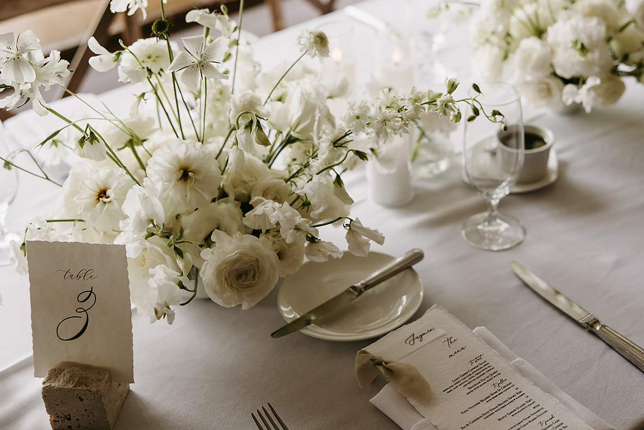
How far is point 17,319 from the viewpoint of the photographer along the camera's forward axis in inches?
43.4

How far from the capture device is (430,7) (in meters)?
1.61

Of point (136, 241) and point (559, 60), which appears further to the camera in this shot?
point (559, 60)

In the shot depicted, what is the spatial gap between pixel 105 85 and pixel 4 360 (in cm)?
266

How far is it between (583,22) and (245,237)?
2.50 ft

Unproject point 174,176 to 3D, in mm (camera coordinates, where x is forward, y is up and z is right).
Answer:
(831, 44, -168)

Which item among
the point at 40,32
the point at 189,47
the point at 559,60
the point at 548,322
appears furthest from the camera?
the point at 40,32

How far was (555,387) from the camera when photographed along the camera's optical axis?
2.85 feet

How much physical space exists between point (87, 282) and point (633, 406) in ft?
2.20

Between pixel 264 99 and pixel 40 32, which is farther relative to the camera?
pixel 40 32

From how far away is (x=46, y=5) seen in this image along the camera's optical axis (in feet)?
6.24

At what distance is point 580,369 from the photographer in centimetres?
90

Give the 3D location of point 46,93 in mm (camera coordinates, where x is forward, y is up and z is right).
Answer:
(2204, 365, -823)

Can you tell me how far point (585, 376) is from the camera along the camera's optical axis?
0.89 meters

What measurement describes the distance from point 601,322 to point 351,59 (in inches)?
26.7

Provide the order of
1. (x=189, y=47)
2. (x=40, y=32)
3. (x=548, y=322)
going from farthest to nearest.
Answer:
(x=40, y=32), (x=548, y=322), (x=189, y=47)

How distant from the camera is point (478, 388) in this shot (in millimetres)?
866

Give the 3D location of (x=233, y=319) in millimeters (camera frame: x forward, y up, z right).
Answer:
(1050, -149, -127)

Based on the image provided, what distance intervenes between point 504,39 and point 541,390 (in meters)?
0.74

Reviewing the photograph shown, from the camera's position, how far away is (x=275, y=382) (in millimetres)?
942

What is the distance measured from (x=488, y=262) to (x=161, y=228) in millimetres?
516

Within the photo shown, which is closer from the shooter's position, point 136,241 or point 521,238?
point 136,241

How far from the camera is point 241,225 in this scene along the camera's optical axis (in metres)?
0.91
